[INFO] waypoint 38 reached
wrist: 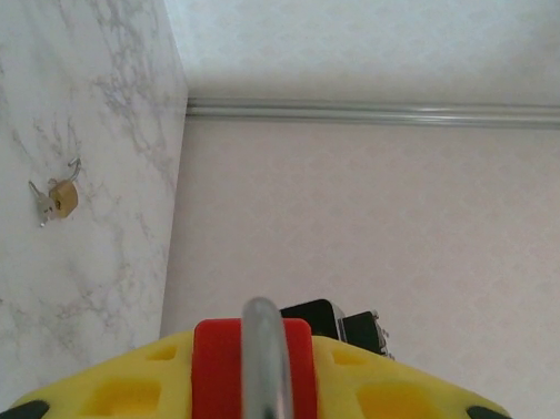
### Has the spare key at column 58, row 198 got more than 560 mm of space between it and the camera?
No.

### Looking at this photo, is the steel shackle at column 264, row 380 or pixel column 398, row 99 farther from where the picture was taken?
Pixel column 398, row 99.

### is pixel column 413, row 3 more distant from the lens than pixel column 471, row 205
No.

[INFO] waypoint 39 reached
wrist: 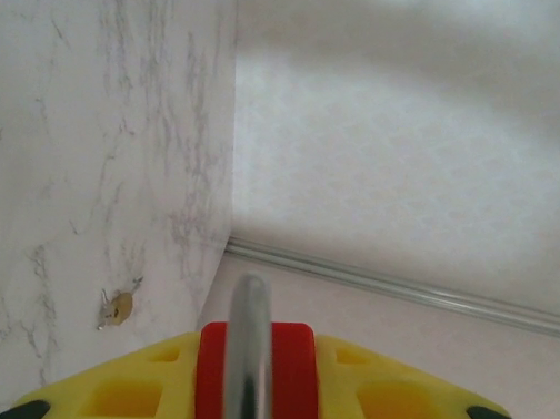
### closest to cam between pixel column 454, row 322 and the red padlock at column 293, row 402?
The red padlock at column 293, row 402.

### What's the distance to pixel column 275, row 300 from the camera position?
922 mm.

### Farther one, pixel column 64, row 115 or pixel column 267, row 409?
Pixel column 64, row 115.

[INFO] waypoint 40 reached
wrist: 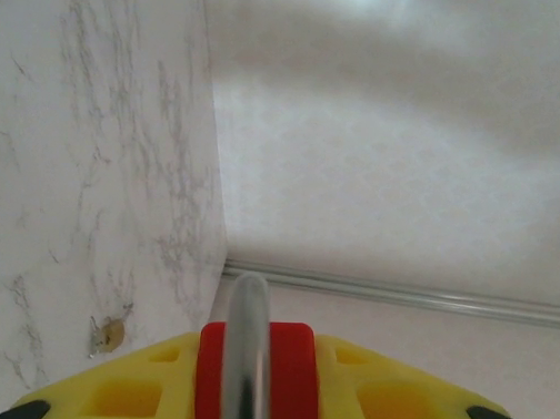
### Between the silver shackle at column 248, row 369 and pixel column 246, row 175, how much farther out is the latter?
718 mm.

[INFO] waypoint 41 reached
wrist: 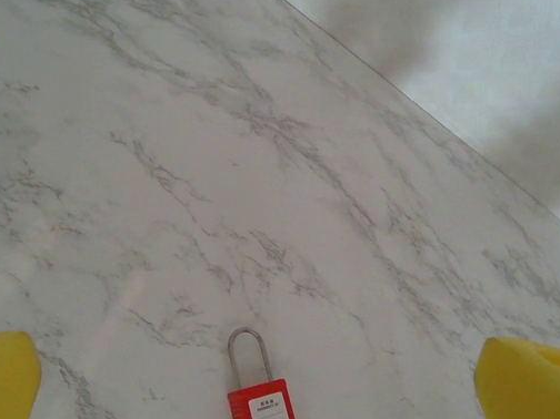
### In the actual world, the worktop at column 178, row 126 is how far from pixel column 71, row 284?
170 mm.

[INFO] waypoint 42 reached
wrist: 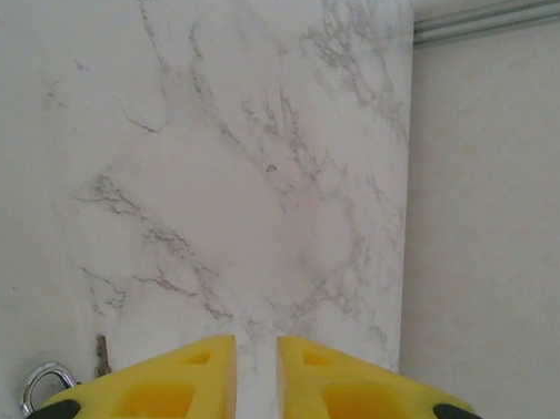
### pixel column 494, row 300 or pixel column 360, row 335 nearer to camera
Pixel column 360, row 335.

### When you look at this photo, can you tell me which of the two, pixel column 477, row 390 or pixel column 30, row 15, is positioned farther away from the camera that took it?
Pixel column 477, row 390.

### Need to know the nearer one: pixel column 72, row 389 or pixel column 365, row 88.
Pixel column 72, row 389.

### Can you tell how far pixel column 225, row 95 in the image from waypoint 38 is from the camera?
886 mm.

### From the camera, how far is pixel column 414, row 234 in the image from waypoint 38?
833 mm.

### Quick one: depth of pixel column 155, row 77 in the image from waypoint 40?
435 mm.

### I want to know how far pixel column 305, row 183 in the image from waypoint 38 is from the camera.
861 mm.

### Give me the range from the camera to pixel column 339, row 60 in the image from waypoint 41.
564 mm.

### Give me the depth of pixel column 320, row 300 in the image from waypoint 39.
933 mm.

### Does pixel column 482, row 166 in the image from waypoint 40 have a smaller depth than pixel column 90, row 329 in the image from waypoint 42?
No.

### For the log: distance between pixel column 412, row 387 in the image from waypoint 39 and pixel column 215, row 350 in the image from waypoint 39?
34 mm.

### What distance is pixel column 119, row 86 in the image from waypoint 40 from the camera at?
362 mm.

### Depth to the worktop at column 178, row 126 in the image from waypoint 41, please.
385 mm.

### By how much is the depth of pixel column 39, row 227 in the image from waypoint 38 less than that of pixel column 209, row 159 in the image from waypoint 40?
375 mm.

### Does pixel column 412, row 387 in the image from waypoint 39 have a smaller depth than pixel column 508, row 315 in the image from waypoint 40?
Yes.

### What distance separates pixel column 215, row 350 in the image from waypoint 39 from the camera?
77 mm.

